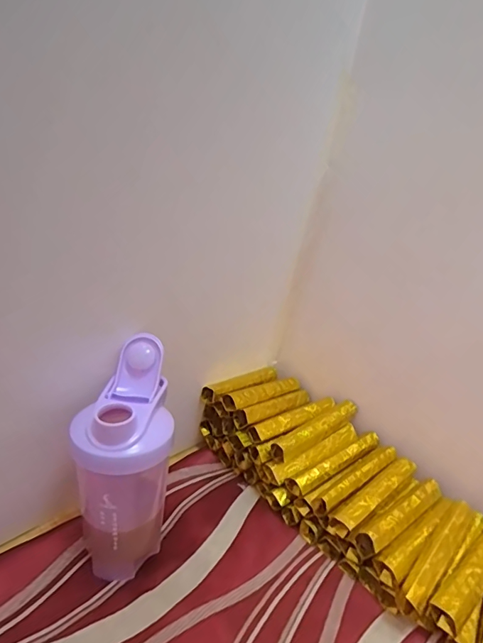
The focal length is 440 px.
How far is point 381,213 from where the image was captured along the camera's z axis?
1.902 feet

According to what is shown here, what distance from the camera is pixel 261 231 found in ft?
1.78

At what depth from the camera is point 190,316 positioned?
56.7 centimetres

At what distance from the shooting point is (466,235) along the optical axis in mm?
595

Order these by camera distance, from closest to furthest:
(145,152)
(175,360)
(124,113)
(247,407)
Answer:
(124,113), (145,152), (247,407), (175,360)

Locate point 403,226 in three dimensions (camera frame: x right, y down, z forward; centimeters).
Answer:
(21.8, -12.7, 58.8)

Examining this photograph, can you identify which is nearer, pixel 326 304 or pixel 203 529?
pixel 203 529

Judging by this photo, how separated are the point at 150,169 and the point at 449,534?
0.43 m

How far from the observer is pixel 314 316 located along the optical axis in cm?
62.5

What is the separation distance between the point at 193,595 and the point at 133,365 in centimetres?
21.5

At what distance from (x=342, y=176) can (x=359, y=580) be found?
0.45m

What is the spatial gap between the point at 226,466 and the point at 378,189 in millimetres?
408

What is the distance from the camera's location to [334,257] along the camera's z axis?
0.59 metres

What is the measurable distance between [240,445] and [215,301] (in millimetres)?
185

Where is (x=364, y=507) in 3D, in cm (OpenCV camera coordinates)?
(12.5, 18.9, 44.5)

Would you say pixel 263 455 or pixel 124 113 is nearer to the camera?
pixel 124 113

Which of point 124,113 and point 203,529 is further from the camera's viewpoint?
point 203,529

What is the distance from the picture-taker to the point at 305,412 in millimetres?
553

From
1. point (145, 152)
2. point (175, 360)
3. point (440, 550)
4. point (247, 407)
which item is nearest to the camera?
point (145, 152)

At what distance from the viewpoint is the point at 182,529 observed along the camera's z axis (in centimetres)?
46.5

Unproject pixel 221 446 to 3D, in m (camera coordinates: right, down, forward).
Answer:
(-0.025, 0.159, 0.560)

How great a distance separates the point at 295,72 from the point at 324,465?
16.54 inches

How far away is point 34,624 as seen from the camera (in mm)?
360
